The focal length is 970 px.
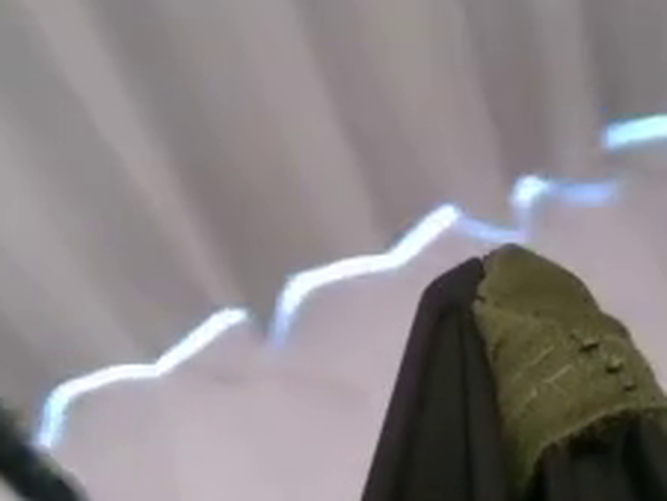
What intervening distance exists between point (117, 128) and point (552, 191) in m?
0.699

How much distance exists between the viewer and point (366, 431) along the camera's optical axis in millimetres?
1350

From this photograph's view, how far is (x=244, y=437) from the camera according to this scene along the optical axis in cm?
140.9

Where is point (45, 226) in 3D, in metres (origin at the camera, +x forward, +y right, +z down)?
(1.353, -0.385, -0.028)

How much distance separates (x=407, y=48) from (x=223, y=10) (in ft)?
0.853

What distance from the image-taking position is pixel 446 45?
134.0cm

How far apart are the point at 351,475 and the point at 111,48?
631 millimetres

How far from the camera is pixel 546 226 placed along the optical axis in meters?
1.524

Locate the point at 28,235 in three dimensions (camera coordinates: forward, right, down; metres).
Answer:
(1.359, -0.411, -0.016)

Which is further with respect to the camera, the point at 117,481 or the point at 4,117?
the point at 117,481

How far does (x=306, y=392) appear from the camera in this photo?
1.432 m

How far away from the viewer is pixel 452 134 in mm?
1447

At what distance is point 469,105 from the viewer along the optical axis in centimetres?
140.0

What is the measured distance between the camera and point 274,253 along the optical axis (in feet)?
4.896

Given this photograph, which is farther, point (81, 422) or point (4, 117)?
point (81, 422)

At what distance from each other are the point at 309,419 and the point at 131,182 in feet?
1.370

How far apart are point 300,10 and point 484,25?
0.853ft

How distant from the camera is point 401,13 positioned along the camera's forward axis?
4.297 feet

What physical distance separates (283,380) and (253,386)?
1.91 inches

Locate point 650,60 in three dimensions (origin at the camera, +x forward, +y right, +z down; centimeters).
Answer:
(149.2, 50.1, -29.5)

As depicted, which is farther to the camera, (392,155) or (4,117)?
(392,155)
